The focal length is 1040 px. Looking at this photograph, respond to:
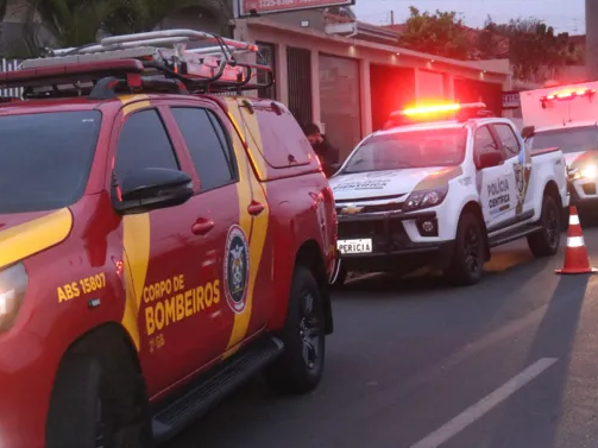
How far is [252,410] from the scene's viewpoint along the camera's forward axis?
6465 mm

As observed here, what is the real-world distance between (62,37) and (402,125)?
5315 mm

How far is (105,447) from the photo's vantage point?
165 inches

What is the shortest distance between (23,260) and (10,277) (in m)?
0.12

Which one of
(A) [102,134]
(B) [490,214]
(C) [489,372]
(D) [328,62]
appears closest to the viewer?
(A) [102,134]

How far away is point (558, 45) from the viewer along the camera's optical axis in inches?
1847

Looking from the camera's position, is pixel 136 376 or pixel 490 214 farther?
pixel 490 214

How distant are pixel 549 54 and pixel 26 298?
147 ft

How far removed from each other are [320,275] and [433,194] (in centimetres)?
372

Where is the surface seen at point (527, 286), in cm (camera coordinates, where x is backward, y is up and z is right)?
(-1085, -66, 239)

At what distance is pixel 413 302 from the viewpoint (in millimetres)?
10366

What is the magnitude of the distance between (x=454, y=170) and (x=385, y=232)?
117 cm

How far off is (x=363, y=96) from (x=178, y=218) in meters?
21.5

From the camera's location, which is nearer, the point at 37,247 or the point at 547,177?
the point at 37,247

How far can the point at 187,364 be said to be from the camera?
4.99 metres

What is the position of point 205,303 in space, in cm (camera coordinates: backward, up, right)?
(-516, -40, -47)

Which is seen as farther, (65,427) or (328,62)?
(328,62)

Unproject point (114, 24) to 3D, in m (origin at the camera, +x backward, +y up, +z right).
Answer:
(-15.75, 3.02, -2.79)

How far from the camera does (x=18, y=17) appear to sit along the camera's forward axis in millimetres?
19198

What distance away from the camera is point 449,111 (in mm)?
13550

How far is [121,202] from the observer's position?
4.53m

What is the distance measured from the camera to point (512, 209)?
12.4 meters

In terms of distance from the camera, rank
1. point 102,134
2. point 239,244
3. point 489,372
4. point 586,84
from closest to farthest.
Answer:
point 102,134
point 239,244
point 489,372
point 586,84
